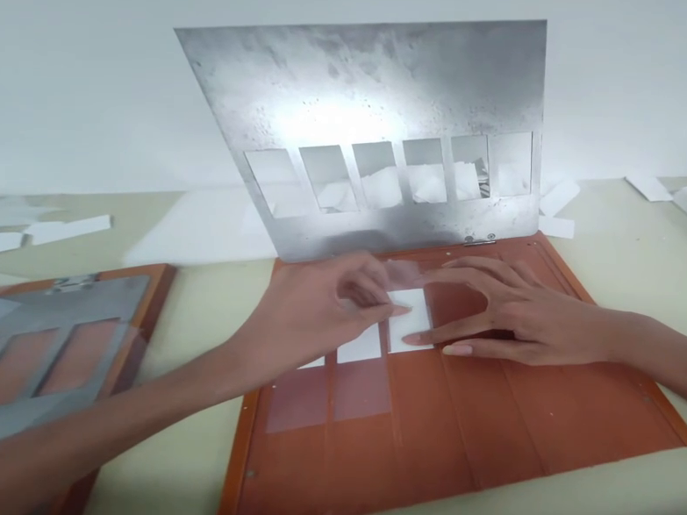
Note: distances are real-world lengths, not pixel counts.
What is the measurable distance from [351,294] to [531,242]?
0.701 ft

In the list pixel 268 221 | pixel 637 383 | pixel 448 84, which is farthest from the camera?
pixel 268 221

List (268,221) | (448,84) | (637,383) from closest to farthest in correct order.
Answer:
(637,383)
(448,84)
(268,221)

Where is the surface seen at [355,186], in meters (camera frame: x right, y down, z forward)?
(0.013, -0.091, 0.284)

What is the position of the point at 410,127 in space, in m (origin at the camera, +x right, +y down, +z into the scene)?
(0.060, -0.155, 0.252)

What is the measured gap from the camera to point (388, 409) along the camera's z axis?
0.641 ft

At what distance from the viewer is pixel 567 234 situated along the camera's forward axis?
0.278 m

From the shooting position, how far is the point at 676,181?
300 mm

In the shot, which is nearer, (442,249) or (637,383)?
(637,383)

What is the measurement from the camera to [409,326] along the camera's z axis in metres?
0.238

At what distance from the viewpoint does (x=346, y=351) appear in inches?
9.37

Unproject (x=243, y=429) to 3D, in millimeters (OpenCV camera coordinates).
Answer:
(-66, 159, 217)

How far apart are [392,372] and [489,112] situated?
0.313 meters

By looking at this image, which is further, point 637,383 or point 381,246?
point 381,246

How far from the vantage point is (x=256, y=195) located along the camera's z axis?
29.9 centimetres

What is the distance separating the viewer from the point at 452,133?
24.6 centimetres

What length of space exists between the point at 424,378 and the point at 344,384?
62mm

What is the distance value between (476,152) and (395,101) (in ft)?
0.393

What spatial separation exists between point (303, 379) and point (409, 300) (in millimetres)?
119

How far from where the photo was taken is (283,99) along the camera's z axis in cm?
26.1

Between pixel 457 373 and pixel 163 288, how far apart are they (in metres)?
0.316

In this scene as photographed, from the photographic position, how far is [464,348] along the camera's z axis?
7.37 inches

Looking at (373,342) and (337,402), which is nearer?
(337,402)
